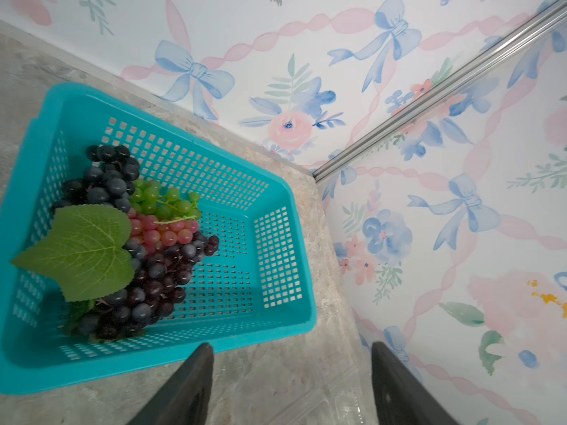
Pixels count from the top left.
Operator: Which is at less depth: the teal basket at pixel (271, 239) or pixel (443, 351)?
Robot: The teal basket at pixel (271, 239), I think.
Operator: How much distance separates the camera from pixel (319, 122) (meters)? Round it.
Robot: Roughly 0.65 m.
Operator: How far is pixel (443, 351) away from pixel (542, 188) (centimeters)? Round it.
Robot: My estimate is 40 cm.
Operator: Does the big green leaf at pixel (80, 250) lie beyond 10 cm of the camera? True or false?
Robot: True.
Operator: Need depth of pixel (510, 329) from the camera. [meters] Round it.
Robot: I'd estimate 0.48 m.
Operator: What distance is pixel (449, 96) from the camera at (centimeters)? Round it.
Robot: Close to 61 cm.
